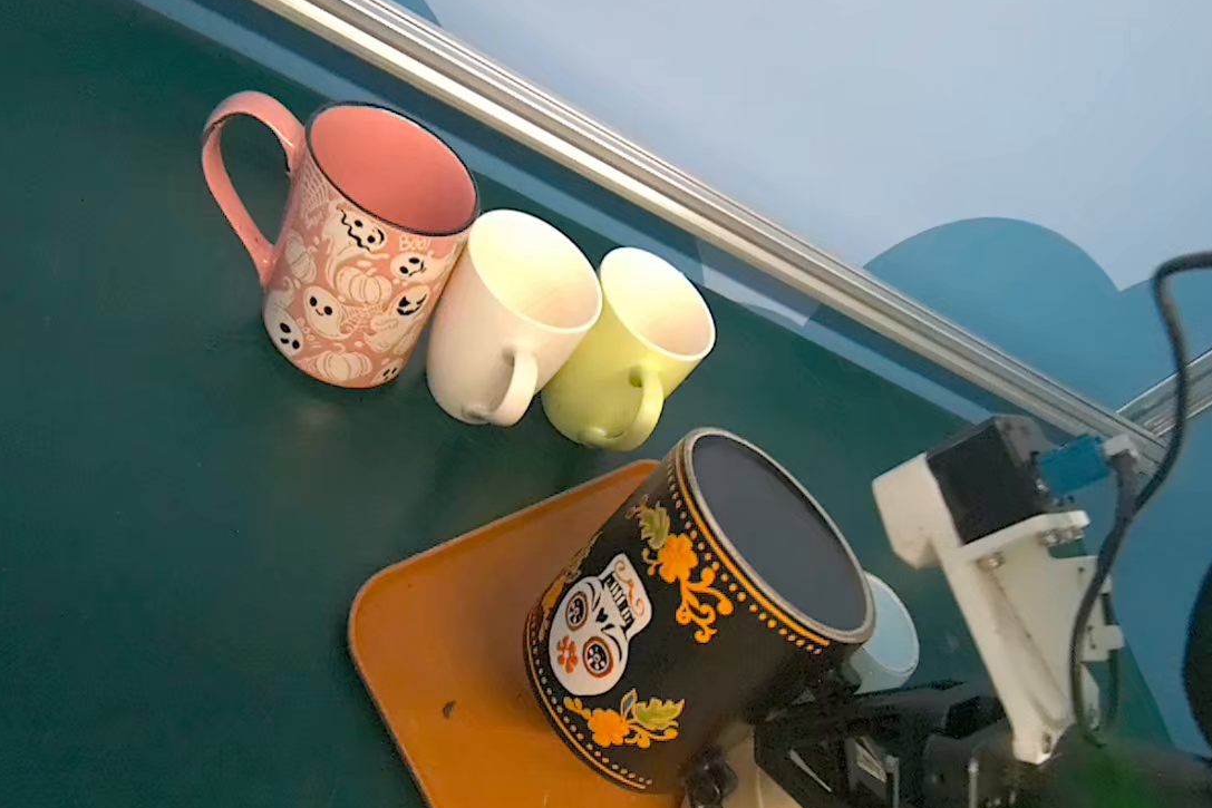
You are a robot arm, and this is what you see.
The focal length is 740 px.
If you spun the picture half a turn, which of the yellow mug located at (643, 309) or the black mug located at (710, 601) would sit lower in the frame?
A. the black mug
B. the yellow mug
Answer:
B
In a depth map from this camera where larger values mean farther, would the yellow mug located at (643, 309) have a larger value than the black mug located at (710, 601)?
A. yes
B. no
Answer:
A
